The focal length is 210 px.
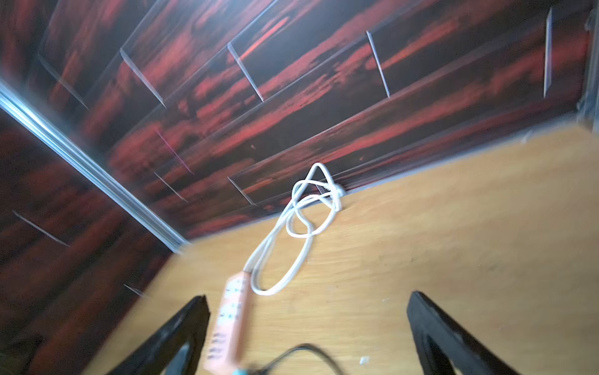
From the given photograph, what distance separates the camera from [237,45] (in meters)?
0.390

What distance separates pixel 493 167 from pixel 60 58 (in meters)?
0.923

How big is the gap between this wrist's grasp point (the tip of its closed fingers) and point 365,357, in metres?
0.229

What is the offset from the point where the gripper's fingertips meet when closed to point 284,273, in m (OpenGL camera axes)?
(-0.040, -0.120, -0.342)

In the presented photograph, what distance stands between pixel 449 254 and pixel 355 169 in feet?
0.841

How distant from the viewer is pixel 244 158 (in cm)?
54.3

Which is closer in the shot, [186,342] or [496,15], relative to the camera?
[186,342]

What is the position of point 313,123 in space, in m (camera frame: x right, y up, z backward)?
(0.022, 0.126, -0.453)

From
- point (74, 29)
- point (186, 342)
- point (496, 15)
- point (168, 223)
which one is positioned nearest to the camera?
point (186, 342)

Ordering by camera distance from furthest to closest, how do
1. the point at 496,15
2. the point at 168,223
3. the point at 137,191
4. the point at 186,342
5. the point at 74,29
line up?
1. the point at 168,223
2. the point at 137,191
3. the point at 74,29
4. the point at 496,15
5. the point at 186,342

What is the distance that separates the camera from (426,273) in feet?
0.932

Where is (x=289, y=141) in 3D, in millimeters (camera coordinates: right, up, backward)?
(-32, 96, -489)

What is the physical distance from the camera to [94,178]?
2.269 feet

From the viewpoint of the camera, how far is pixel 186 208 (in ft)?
2.374

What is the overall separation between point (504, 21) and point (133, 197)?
1036mm

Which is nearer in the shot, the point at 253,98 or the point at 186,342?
the point at 186,342

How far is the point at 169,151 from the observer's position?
583 mm

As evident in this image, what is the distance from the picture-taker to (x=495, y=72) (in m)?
0.341

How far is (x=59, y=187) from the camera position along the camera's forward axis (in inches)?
24.93

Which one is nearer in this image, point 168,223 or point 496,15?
point 496,15

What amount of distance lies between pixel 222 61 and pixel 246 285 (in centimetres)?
42.5

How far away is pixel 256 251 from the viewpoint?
525 mm

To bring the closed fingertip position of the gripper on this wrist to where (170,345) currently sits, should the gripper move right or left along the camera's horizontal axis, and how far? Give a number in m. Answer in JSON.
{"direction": "left", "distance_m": 0.047}

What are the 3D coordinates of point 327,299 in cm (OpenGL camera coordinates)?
(4.0, -17.2, -34.0)

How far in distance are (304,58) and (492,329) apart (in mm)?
437

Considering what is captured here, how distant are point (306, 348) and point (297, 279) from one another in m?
0.116

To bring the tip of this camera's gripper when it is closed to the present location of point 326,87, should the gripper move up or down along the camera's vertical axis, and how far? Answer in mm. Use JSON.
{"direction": "up", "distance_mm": 228}
